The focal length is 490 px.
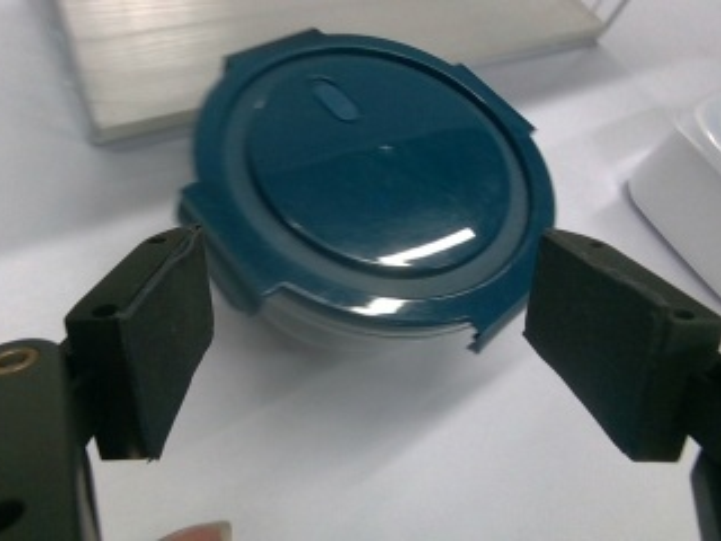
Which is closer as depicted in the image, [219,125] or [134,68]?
[219,125]

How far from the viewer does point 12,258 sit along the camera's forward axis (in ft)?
0.666

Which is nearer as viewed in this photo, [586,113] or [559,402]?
[559,402]

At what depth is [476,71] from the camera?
35.3 cm

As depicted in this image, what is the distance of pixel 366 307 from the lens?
160 millimetres

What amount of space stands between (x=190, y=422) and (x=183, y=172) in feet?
0.418

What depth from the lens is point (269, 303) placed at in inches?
6.18

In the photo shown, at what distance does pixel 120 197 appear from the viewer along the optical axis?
0.760ft

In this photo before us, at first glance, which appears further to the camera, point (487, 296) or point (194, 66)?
point (194, 66)

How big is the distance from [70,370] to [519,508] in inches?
7.62

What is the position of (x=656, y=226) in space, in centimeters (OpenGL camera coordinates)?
(18.1, 2.7, -30.7)

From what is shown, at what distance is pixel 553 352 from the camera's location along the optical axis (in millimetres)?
101

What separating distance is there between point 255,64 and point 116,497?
0.578ft

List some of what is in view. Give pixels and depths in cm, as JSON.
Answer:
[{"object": "dark blue clip lid", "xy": [368, 192], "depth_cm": 18.2}]

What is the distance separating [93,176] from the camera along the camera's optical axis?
233mm

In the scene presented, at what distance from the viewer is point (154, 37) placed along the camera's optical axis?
0.271m

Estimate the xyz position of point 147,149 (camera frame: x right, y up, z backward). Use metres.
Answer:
(-0.111, 0.063, -0.249)

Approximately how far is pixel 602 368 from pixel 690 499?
199mm
